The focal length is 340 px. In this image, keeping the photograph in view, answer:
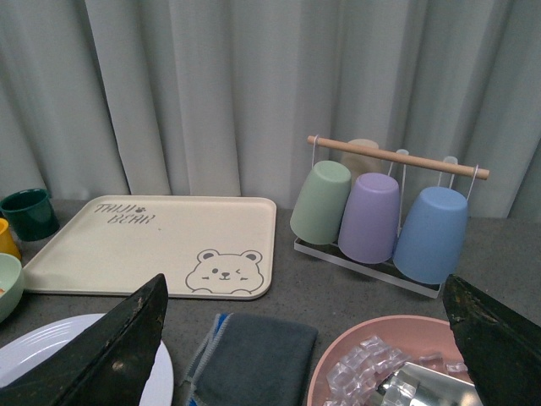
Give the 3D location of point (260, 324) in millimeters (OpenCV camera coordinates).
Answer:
(-12, 144, 413)

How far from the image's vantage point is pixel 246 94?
1.928ft

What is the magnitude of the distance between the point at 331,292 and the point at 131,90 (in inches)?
18.27

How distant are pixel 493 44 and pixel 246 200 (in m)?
0.50

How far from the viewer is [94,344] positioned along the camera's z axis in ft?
0.23

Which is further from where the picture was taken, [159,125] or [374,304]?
[159,125]

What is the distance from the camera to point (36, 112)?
0.63 metres

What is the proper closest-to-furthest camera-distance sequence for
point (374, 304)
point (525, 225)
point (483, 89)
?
1. point (374, 304)
2. point (483, 89)
3. point (525, 225)

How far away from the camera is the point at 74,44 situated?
543 mm

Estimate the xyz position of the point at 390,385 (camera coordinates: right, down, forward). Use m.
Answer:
(0.102, 0.152, 0.285)

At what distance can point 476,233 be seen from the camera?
0.62 m

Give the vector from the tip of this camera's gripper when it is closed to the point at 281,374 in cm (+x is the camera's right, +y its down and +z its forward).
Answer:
(0.4, 15.5, 25.6)

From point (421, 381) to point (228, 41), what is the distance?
52.7 centimetres

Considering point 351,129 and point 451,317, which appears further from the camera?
point 351,129

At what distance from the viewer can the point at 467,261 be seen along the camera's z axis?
1.794 feet

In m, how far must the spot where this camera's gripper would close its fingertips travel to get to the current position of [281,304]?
0.38

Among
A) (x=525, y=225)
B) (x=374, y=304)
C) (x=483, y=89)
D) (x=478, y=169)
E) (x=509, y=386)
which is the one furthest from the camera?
(x=525, y=225)

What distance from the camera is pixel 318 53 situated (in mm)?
535

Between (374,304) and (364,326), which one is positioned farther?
(374,304)

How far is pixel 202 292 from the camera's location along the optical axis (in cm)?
48.3

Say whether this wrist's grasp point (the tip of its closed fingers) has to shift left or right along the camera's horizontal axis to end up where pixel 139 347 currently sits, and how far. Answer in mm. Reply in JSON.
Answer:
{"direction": "left", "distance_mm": 40}

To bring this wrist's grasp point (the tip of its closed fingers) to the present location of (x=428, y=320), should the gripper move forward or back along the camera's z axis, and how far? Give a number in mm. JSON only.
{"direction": "forward", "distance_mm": 217}

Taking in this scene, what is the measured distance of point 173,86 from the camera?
1.934 ft

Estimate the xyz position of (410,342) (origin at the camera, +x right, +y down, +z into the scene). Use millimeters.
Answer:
(136, 132, 326)

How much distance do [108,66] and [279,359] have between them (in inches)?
20.11

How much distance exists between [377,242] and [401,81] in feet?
0.94

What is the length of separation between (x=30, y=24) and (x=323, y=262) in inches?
23.59
